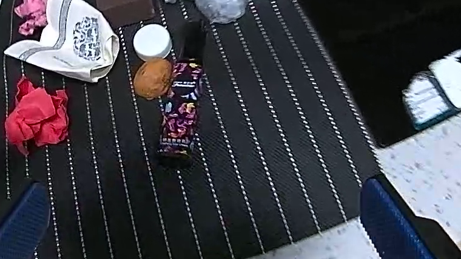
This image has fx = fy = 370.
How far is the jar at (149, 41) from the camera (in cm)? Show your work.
True size ≈ 3.3 cm
Edges: (132, 45), (171, 38)
Size in pixels = √((171 - 132)² + (45 - 38)²) = 40 px
Depth = focal length × true size / size in pixels = 370 × 3.3 / 40 = 30.5 cm
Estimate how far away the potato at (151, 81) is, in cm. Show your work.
True size ≈ 3.3 cm
Edges: (150, 100), (154, 59)
Size in pixels = √((154 - 150)² + (100 - 59)²) = 41 px
Depth = focal length × true size / size in pixels = 370 × 3.3 / 41 = 29.8 cm
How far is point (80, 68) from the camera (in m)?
0.285
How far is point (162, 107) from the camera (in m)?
0.293
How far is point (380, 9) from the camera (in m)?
0.315
